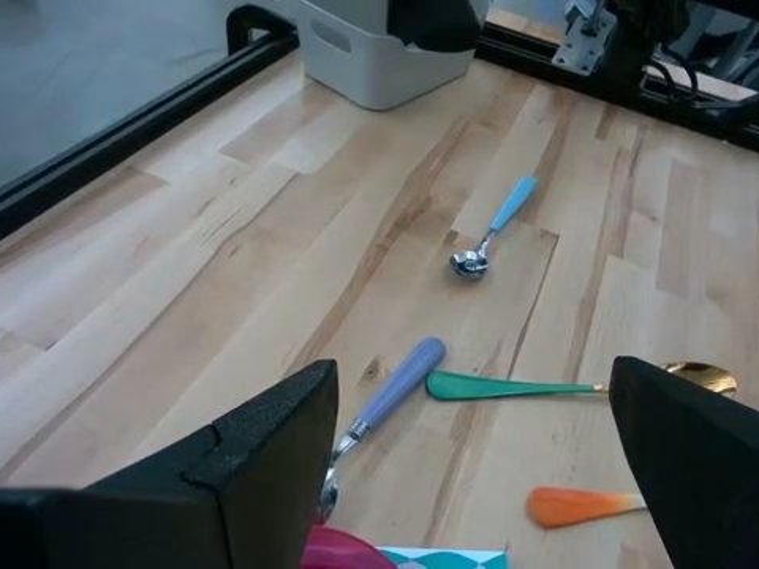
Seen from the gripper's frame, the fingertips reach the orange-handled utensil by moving 63 millimetres to the right, 158 millimetres down and 132 millimetres forward.
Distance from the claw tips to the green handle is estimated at 223 millimetres.
